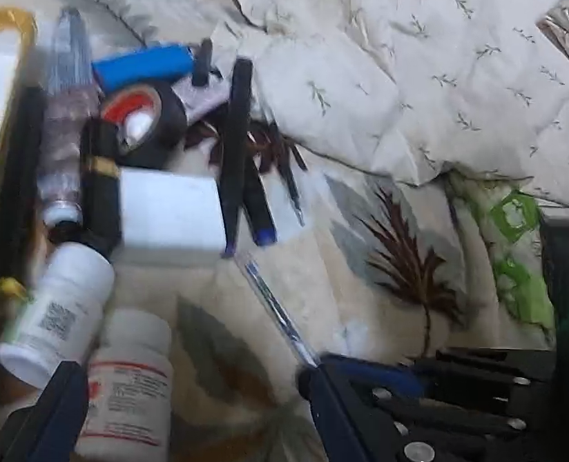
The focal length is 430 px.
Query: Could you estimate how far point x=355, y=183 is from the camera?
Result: 327 mm
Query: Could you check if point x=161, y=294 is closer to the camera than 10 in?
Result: yes
